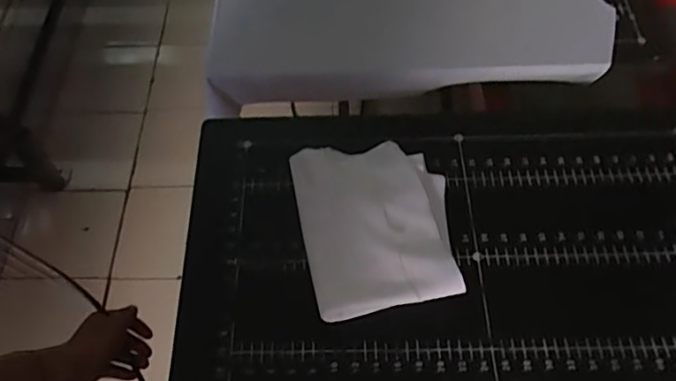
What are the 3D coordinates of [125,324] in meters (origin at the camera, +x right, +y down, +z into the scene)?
(-0.249, 0.157, 0.663)

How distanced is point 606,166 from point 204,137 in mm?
471

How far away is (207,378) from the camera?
1.786 ft

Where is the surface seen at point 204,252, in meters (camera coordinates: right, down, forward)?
(-0.146, 0.068, 0.625)

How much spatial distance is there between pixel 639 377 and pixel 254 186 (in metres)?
0.436

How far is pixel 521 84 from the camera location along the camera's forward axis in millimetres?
799

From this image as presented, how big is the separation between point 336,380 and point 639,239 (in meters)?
0.352

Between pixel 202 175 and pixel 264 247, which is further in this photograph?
pixel 202 175

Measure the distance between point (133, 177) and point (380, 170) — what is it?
1.420 meters

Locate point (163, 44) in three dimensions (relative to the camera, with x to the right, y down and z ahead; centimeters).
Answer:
(-71.2, -58.9, 239.4)

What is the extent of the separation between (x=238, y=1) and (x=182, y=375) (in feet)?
2.618

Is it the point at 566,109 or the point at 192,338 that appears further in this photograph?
the point at 566,109

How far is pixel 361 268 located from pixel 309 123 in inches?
8.73

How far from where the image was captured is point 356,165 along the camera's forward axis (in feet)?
2.155

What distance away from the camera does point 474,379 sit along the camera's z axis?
1.778 feet

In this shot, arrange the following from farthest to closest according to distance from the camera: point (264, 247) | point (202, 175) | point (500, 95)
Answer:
point (500, 95)
point (202, 175)
point (264, 247)

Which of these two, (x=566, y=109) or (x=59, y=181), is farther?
(x=59, y=181)

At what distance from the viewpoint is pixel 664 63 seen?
2.578 feet

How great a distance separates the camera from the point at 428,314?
0.565 meters

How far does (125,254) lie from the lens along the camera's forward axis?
1708 millimetres

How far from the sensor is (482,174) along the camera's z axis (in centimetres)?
67.8

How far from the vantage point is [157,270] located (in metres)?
1.657

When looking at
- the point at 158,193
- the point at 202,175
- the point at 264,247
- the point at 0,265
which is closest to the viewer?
the point at 264,247
